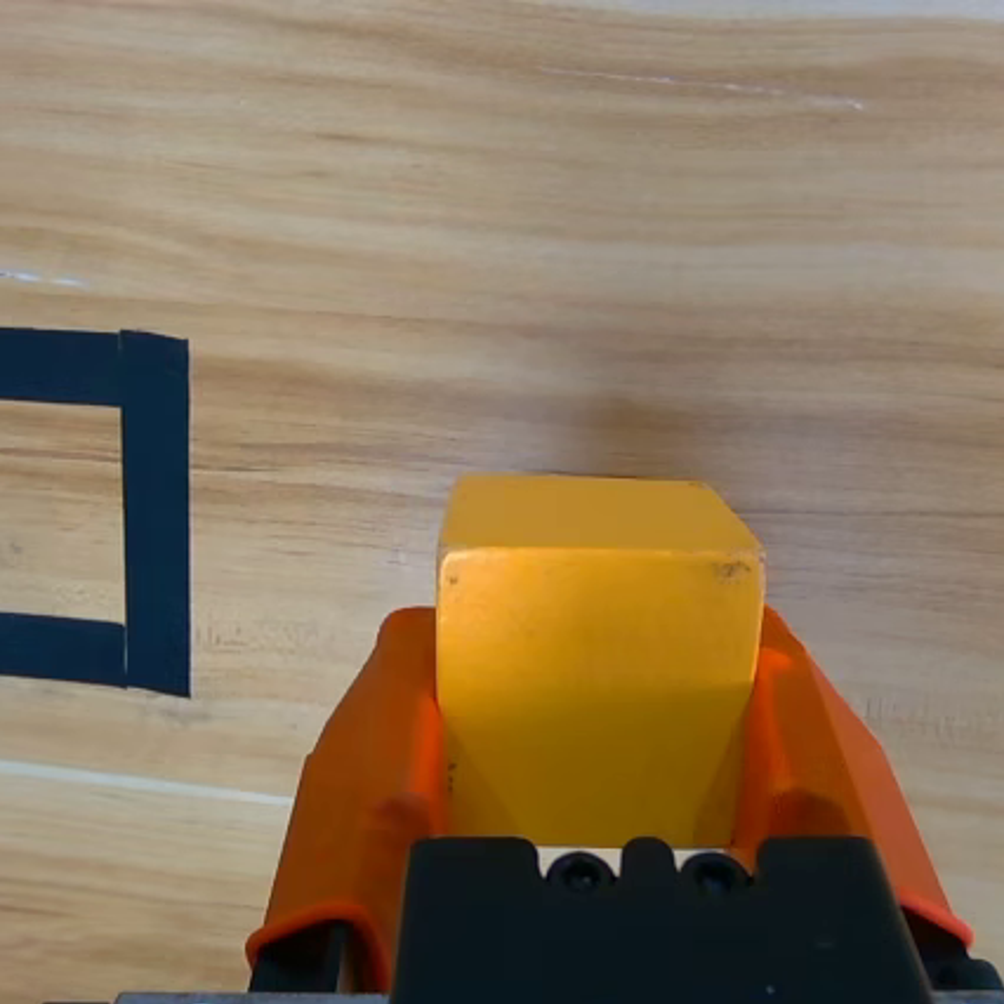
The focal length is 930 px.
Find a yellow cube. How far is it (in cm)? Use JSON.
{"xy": [592, 684], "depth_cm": 12.3}
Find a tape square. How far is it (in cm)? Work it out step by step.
Pixel: (17, 505)
Edges: (18, 331), (18, 675)
Span in the image = 675 − 331 = 344 px
Real span ≈ 10.1 cm
Depth = focal length × real span / span in the image = 930 × 10.1 / 344 = 27.3 cm
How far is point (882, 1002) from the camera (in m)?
0.068
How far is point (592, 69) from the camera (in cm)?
22.1
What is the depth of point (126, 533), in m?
0.262
